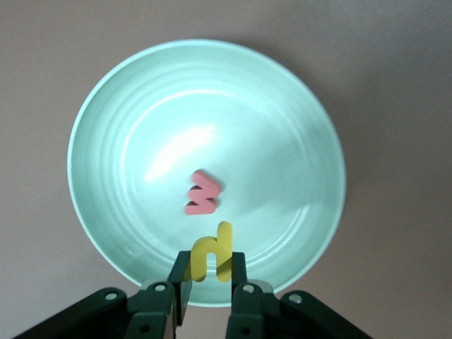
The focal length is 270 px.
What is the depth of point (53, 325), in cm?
9.2
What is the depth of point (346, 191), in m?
0.210
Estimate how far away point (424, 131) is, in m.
0.191
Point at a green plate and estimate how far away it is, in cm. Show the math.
Pixel: (127, 127)
Edge pixels: (68, 157), (344, 171)
Size in pixels = sqrt((344 - 68)**2 + (171 - 157)**2) = 276 px
Physical size ~ 19.3 cm
Distance = focal length * physical size / size in pixels = 270 * 19.3 / 276 = 18.9 cm
